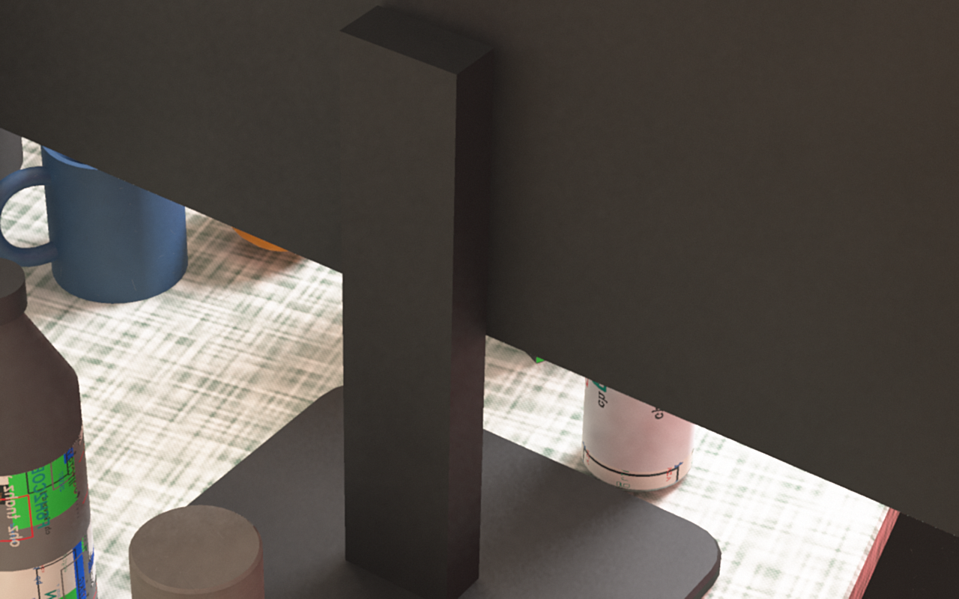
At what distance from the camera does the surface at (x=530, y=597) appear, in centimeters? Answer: 112.7 centimetres
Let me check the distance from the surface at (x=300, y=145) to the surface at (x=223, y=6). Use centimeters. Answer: 6.6 centimetres
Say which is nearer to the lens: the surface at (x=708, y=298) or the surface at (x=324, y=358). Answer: The surface at (x=708, y=298)
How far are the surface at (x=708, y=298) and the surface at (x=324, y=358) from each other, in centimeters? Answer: 34.5 centimetres
